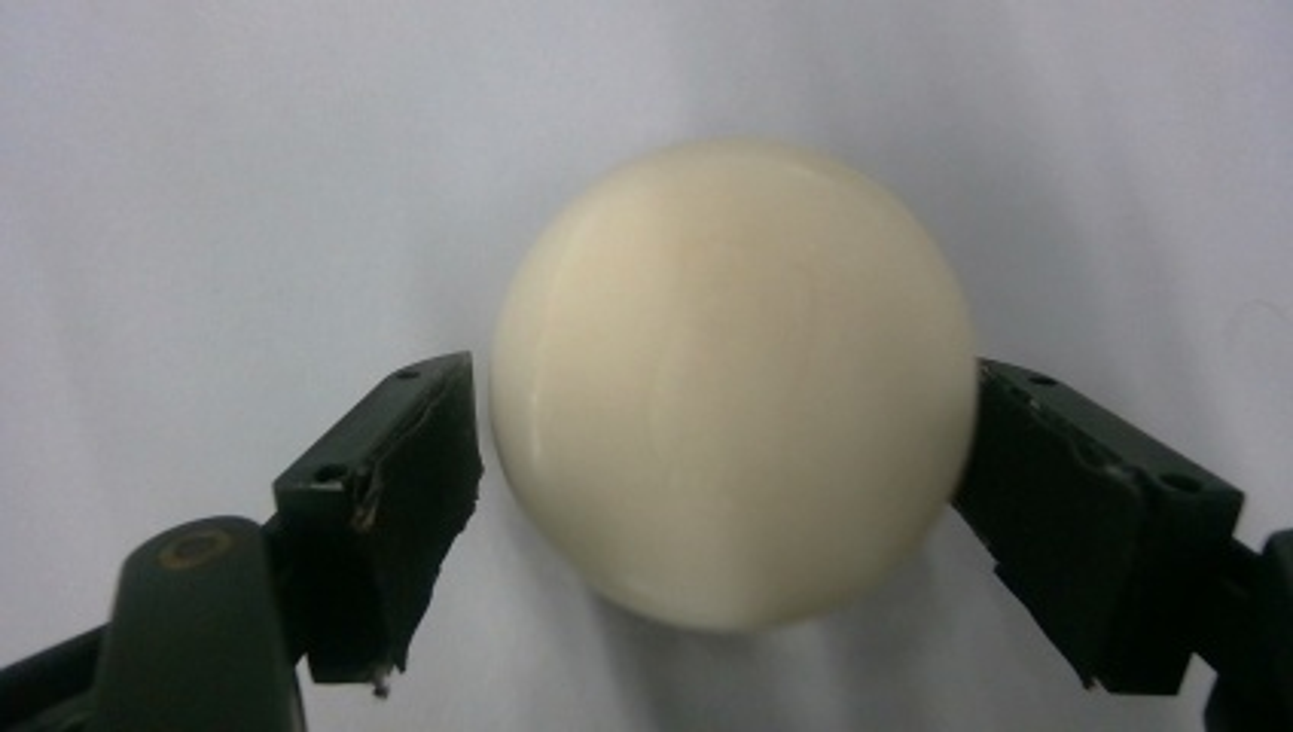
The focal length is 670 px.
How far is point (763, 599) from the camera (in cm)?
8.3
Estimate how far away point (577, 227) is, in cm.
8.7
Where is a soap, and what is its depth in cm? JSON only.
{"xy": [733, 379], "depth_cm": 8.1}
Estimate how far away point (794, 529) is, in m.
0.08
